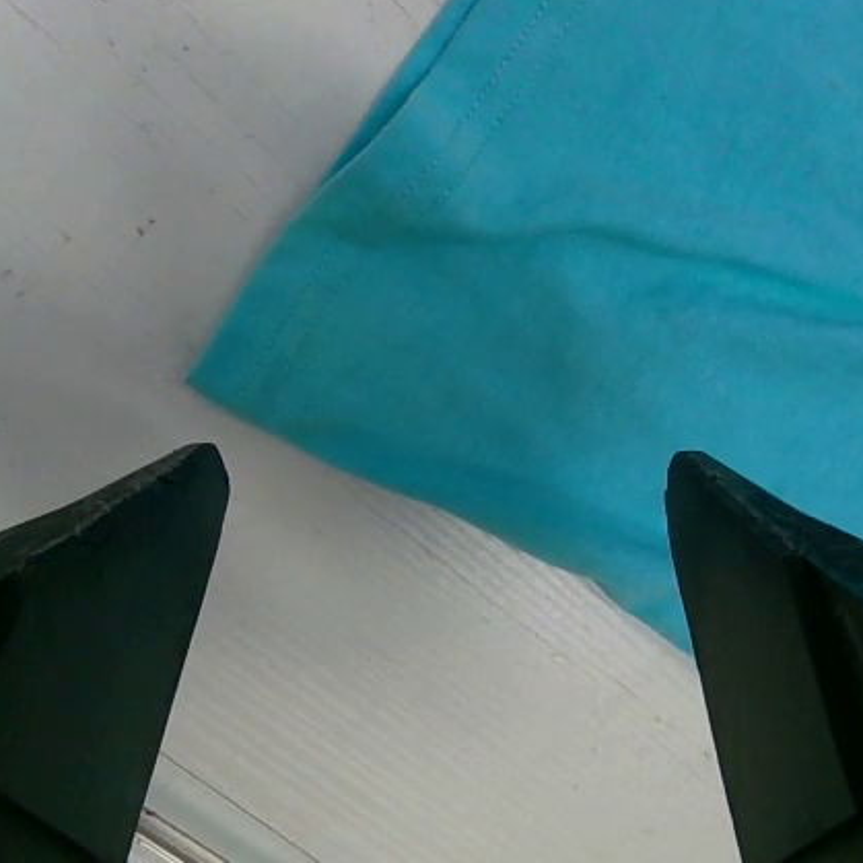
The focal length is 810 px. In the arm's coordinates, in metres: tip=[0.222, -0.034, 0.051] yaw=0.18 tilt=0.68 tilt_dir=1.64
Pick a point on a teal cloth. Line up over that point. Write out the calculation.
Teal cloth: at (754, 171)
Spot straight below the gripper: (433, 412)
Error right in the picture ≈ 0.071 m
Error up in the picture ≈ 0.055 m
Picture right, in the arm's axes = (cos(yaw), sin(yaw)) = (cos(0.18), sin(0.18)) = (0.984, 0.179)
Picture up, in the arm's axes = (-sin(yaw), cos(yaw)) = (-0.179, 0.984)
Move = error right × picture right + error up × picture up = 0.071 × (0.984, 0.179) + 0.055 × (-0.179, 0.984) = (0.060, 0.067) m
Goal = tip + move = (0.222, -0.034) + (0.060, 0.067) = (0.282, 0.033) m
Length of the move = √(0.060² + 0.067²) = 0.090 m
Lined up before moving (within 0.02 m)? 0.090 ≥ 0.02, so no
